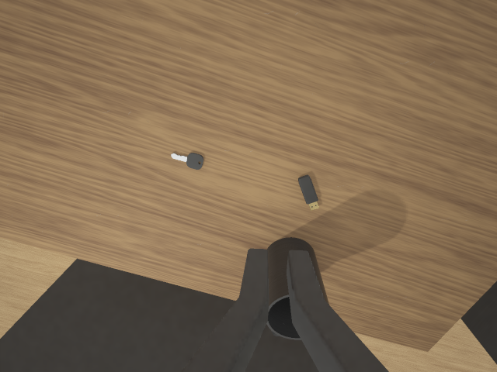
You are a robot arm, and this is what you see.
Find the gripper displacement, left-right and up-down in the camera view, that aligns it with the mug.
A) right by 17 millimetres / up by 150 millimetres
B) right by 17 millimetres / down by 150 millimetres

B) right by 17 millimetres / down by 150 millimetres

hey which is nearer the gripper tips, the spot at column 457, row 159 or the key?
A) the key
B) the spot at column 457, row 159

A) the key

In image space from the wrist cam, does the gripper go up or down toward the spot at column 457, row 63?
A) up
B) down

A) up

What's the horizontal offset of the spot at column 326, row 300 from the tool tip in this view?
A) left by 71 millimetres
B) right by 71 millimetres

B) right by 71 millimetres

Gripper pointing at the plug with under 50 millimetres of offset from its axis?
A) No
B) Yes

A) No

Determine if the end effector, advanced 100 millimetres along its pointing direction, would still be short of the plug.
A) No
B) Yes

B) Yes

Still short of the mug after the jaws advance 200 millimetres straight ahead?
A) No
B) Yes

A) No

